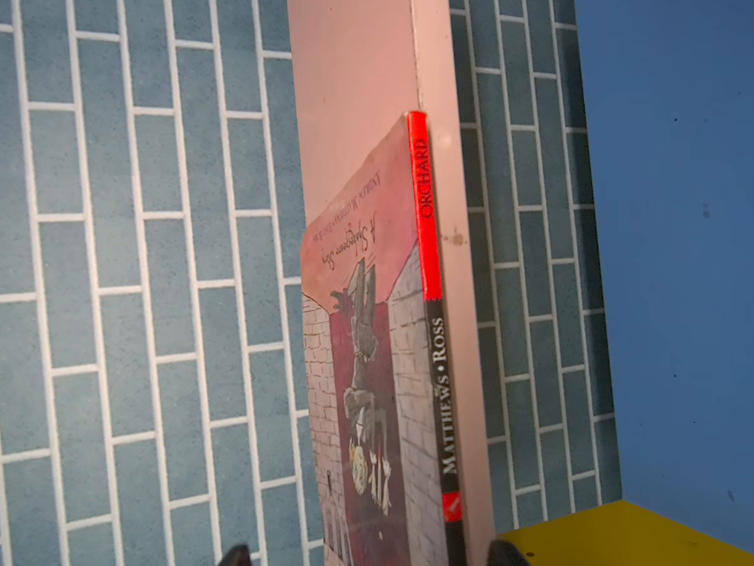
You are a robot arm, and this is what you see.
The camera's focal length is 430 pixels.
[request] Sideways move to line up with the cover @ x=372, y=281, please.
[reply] 0.001 metres to the right.
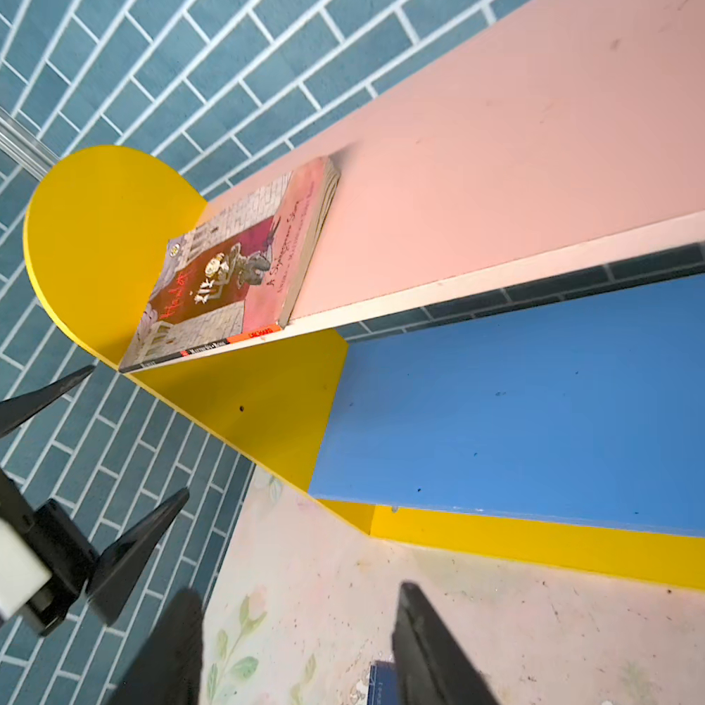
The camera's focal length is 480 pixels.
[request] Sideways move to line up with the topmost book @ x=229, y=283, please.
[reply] 0.042 metres to the left.
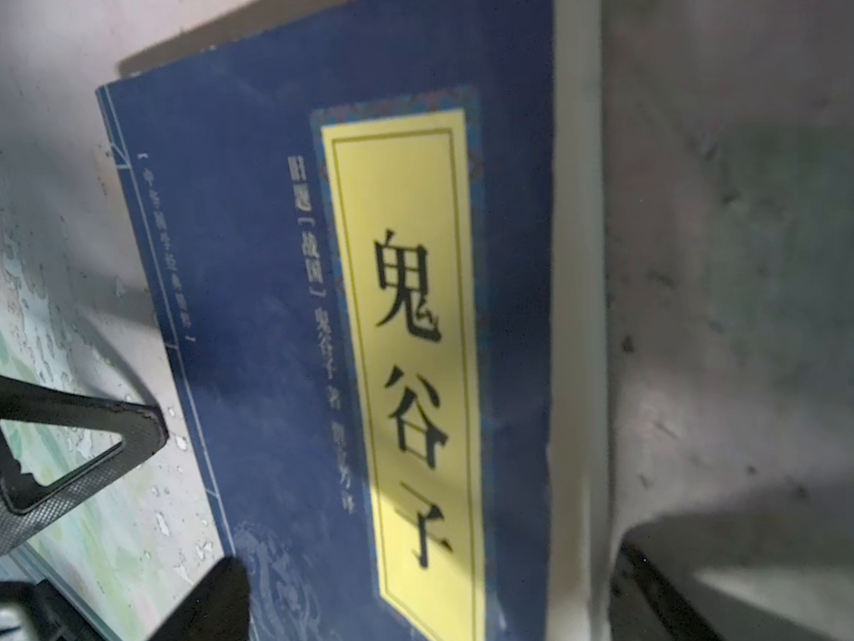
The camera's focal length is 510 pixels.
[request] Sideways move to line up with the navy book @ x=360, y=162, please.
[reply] 0.009 metres to the left.
